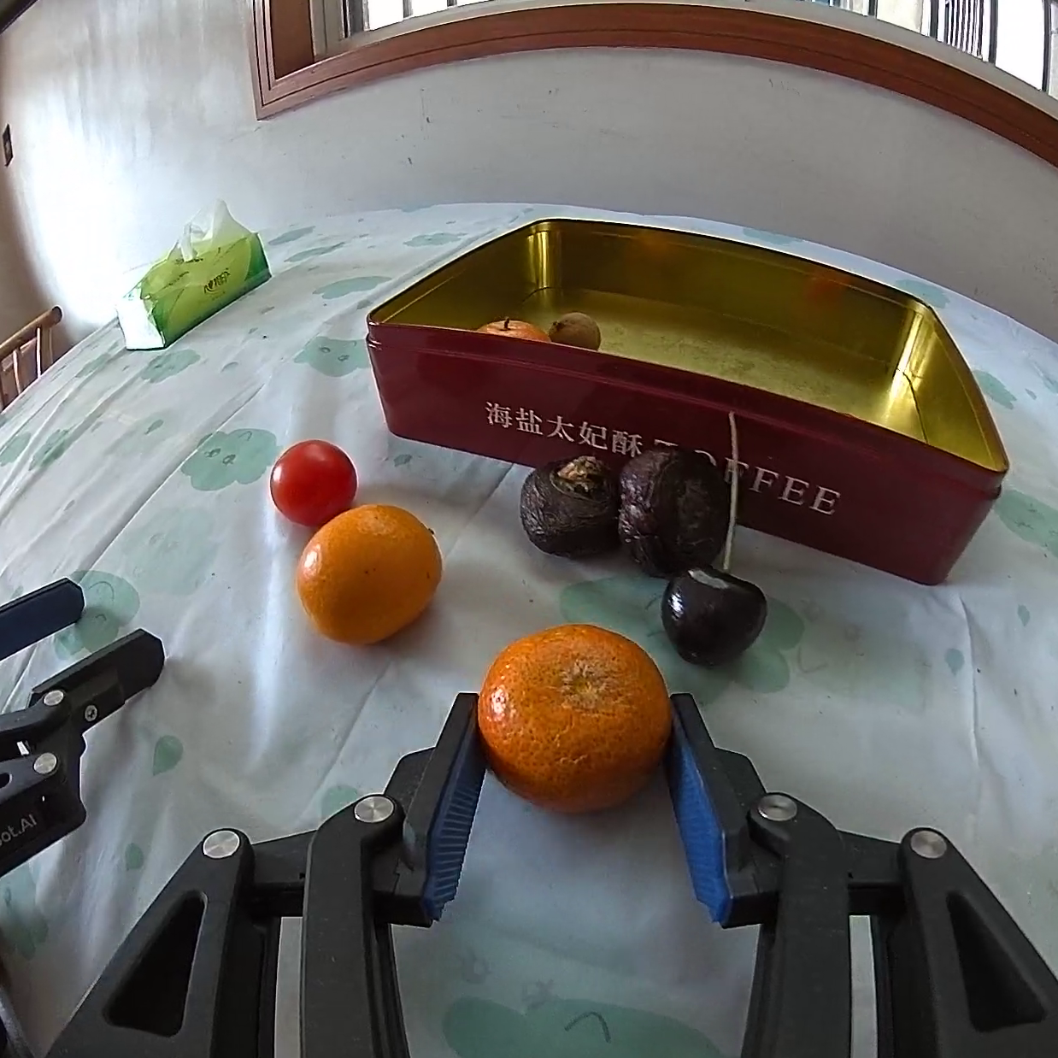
[request] Suppose the red tomato at (314, 483) got nudged directly toward the mandarin at (574, 715). Would it move to the left or right in the image?
A: left B: right
[reply] B
[request] When painting this scene from back to front, would the red tomato at (314, 483) be painted after the mandarin at (574, 715)?
A: no B: yes
[reply] A
[request] If this picture were projected onto a screen, which side would the dark cherry at (711, 615) be on for the audience in front: right or left?
A: left B: right
[reply] B
[request] With left and right reversed by mistake, which of the red tomato at (314, 483) or the dark cherry at (711, 615) would be picked as 'the one on the right'?
A: the red tomato B: the dark cherry
[reply] A
